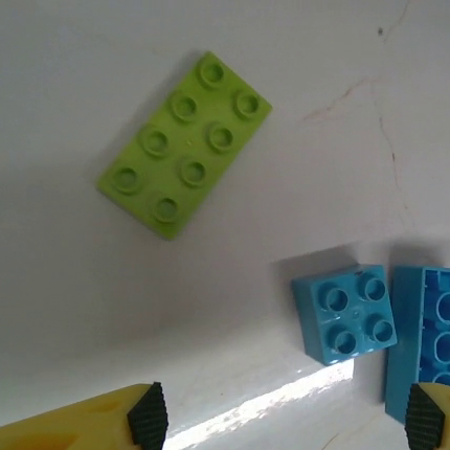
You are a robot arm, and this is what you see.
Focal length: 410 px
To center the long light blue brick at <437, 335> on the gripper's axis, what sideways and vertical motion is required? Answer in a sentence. In the gripper's frame, pointing the fingers straight at the long light blue brick at <437, 335> calls for a shift of 61 millimetres right and 29 millimetres down.
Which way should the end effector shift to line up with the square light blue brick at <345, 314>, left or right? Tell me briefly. Hmm, right.
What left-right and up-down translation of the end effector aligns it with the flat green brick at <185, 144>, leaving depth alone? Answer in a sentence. The offset is 34 millimetres left and 43 millimetres up.
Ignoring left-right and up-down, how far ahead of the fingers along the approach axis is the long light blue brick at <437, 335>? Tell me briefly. About 63 millimetres, forward only.
